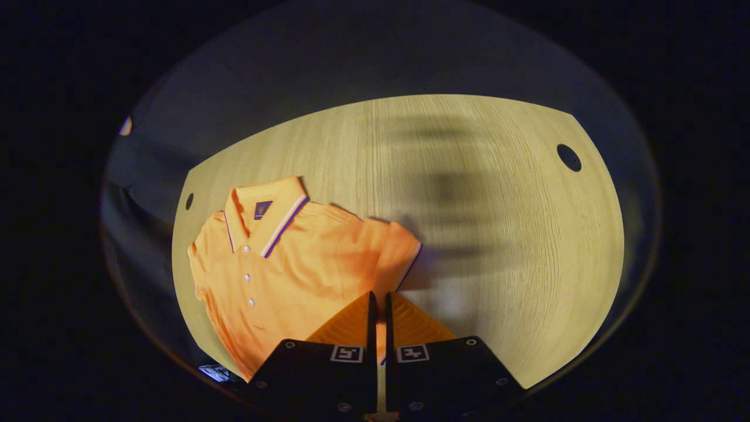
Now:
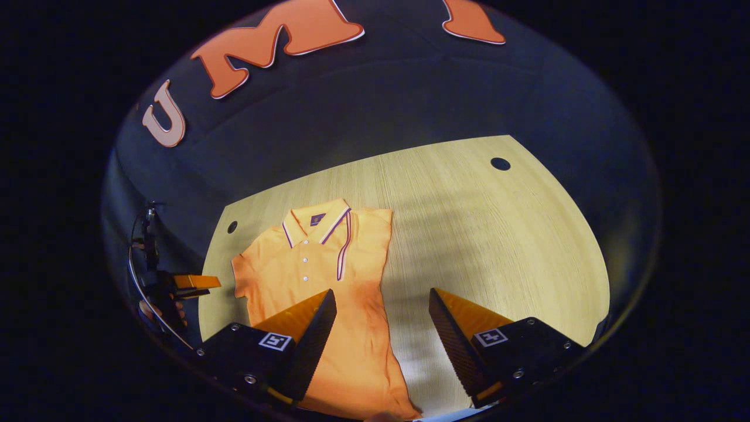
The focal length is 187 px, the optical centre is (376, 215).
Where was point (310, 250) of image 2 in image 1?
[252, 263]
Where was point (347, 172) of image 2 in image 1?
[319, 124]
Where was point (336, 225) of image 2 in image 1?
[285, 228]
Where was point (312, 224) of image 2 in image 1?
[255, 216]
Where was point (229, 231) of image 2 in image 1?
[187, 207]
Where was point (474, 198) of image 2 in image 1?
[530, 215]
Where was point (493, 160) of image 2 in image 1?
[560, 149]
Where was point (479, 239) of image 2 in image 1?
[512, 298]
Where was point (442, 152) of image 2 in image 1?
[484, 109]
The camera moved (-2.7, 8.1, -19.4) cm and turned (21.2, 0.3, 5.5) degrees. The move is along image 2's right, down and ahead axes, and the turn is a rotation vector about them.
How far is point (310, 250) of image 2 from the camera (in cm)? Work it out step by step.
In image 1: (252, 263)
Lens distortion: too large to triangulate
Depth ~ 35.9 cm
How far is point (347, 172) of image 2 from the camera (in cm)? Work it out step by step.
In image 1: (319, 124)
Lens distortion: too large to triangulate
Depth ~ 49.8 cm
